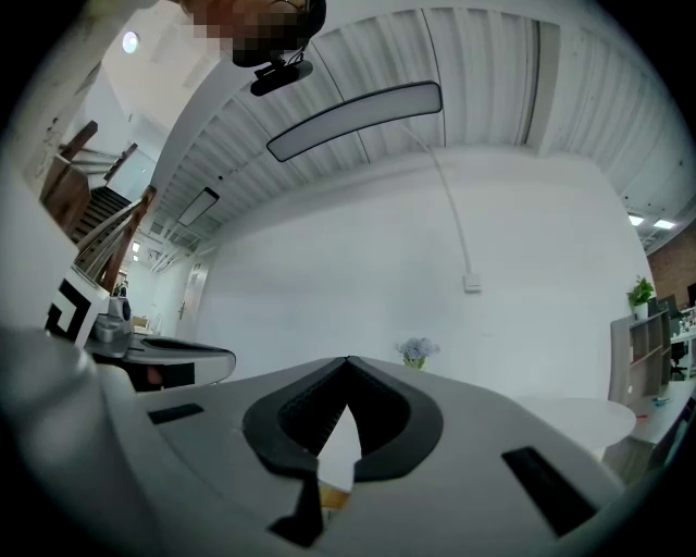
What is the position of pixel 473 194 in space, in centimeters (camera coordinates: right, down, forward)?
(86.6, -55.8, 89.8)

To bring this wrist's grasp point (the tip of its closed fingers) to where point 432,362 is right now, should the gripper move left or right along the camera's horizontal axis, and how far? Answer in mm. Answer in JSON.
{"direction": "right", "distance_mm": 425}

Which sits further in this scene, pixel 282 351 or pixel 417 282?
pixel 282 351

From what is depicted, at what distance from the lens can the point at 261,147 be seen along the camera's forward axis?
124.4cm

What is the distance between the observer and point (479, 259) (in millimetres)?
771

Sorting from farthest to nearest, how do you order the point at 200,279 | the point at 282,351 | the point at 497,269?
the point at 200,279
the point at 282,351
the point at 497,269

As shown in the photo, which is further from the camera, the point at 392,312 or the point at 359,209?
the point at 359,209

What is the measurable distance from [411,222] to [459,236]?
0.316 m

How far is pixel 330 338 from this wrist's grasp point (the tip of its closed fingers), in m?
0.923

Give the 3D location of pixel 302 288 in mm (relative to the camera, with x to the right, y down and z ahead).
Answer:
(-332, 102, 1172)

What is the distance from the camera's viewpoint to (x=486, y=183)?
88.0cm

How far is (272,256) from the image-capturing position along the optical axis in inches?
57.24

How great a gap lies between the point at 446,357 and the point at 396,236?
29.85 inches

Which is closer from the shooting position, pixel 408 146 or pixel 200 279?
pixel 408 146

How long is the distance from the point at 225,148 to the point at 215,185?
2.133ft

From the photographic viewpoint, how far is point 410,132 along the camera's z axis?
3.440 ft

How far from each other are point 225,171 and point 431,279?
91.34 inches

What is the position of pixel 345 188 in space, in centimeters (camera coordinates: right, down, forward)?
(-2.5, -78.5, 138.8)

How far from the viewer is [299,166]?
4.933ft

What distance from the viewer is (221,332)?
142.4cm

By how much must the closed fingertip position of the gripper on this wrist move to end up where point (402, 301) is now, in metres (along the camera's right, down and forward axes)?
(0.310, 0.096, 0.764)

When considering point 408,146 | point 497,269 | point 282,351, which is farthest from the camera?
point 408,146

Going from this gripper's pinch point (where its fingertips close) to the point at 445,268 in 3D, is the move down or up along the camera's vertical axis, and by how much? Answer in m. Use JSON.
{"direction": "up", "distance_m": 0.091}

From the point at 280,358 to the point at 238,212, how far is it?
7.513 ft

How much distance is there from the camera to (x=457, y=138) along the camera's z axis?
1.030 m

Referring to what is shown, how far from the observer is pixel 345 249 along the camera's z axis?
3.756 ft

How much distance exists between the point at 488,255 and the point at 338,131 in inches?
46.87
